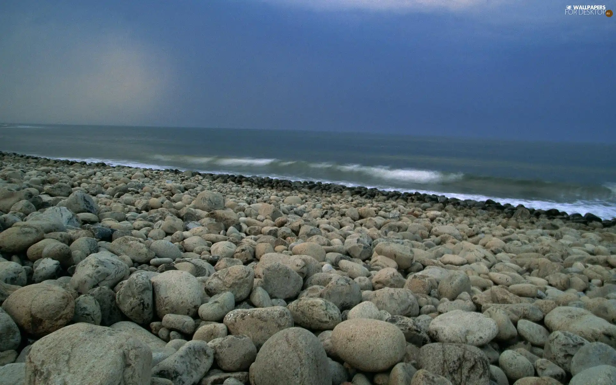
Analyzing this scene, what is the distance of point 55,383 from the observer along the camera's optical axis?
133 cm

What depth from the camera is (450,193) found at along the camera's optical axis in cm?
1352

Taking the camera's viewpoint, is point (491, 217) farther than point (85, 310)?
Yes

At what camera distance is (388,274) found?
3.12 metres

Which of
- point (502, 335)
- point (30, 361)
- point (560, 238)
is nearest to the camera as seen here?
point (30, 361)

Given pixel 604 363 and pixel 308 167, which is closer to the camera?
pixel 604 363

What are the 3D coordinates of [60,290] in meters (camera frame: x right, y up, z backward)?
(-1.18, -0.47, -2.00)

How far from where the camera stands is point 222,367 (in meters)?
1.89

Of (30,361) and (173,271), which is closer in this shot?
(30,361)

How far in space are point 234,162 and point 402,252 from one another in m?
18.0

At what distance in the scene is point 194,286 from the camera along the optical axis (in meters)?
2.41

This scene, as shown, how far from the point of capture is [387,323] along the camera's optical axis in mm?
2051

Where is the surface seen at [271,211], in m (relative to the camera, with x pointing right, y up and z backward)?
(-0.47, -0.25, -5.30)

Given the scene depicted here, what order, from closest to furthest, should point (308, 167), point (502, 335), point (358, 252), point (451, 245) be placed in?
point (502, 335) → point (358, 252) → point (451, 245) → point (308, 167)

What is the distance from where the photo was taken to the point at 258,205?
18.7ft

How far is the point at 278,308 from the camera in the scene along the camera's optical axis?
221 centimetres

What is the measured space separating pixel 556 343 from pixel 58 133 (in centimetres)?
6241

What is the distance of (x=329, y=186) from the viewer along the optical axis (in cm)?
1269

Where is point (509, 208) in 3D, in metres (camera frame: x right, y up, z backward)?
(4.79, -0.39, -9.97)

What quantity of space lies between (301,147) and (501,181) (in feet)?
70.8

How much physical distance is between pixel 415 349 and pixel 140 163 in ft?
65.1

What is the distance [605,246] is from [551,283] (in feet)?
10.2

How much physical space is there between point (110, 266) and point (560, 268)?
383 centimetres
